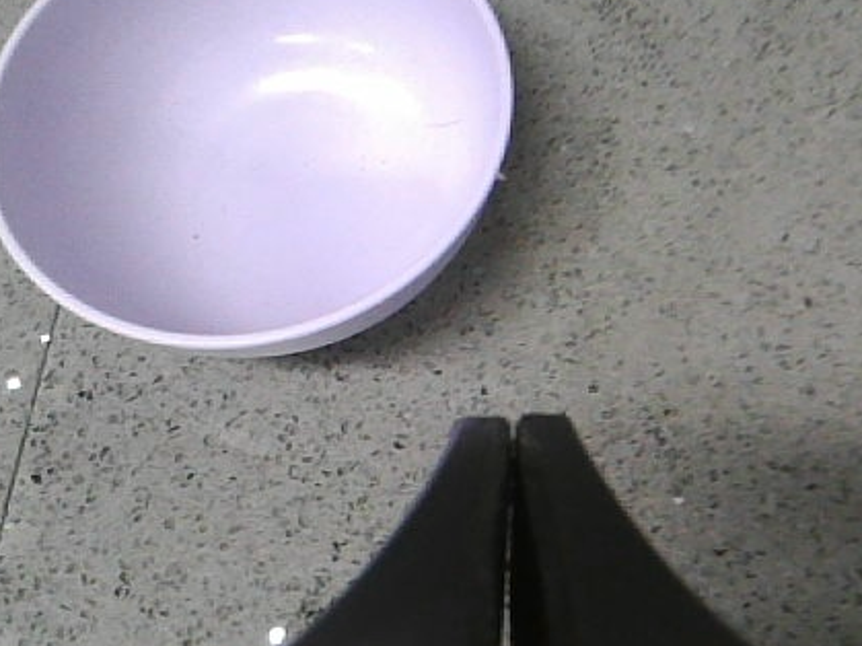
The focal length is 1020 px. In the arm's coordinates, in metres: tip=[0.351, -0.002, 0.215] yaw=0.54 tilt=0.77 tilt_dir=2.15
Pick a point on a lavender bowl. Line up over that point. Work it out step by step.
Lavender bowl: pixel (245, 120)
Where the gripper would land: (524, 585)
Gap right in the image: about -0.085 m
Gap up in the image: about 0.134 m
Image right, in the arm's axes = (cos(yaw), sin(yaw)) = (cos(0.54), sin(0.54)) = (0.858, 0.514)
Image up, in the arm's axes = (-sin(yaw), cos(yaw)) = (-0.514, 0.858)
Move = gap right * image right + gap up * image up = -0.085 * (0.858, 0.514) + 0.134 * (-0.514, 0.858) = (-0.142, 0.071) m
Target = tip + move = (0.351, -0.002) + (-0.142, 0.071) = (0.209, 0.069) m
Distance to move = sqrt((-0.142)^2 + 0.071^2) = 0.159 m
Lined up to begin with (within 0.02 m)? 0.159 >= 0.02, so no
